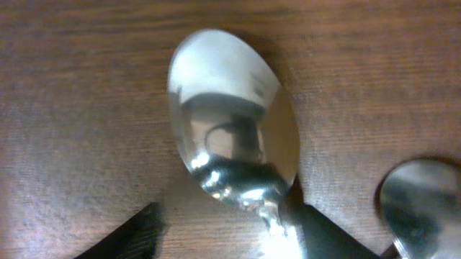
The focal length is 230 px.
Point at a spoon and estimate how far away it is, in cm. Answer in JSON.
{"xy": [233, 116], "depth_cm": 7.7}
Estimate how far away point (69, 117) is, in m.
0.090
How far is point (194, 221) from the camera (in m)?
0.099
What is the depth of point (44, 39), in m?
0.084
